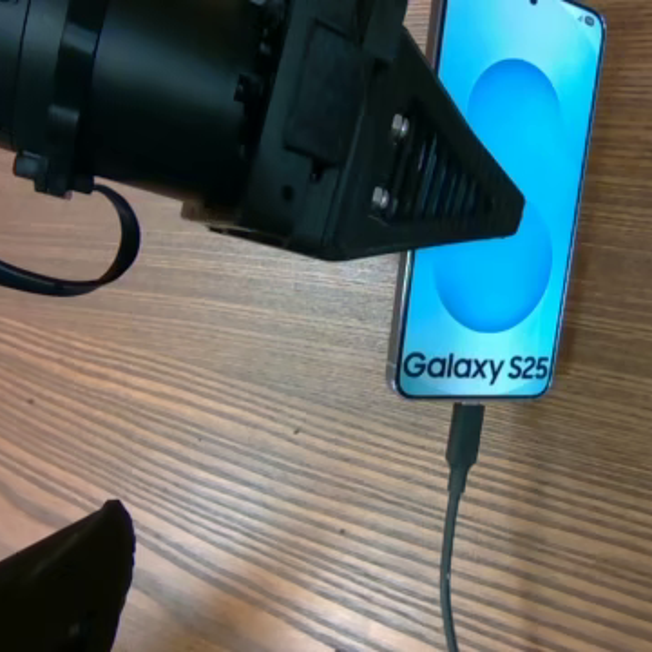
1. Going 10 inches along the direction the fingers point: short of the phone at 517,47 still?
No.
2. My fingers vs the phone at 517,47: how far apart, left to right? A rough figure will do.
Right: 3 centimeters.
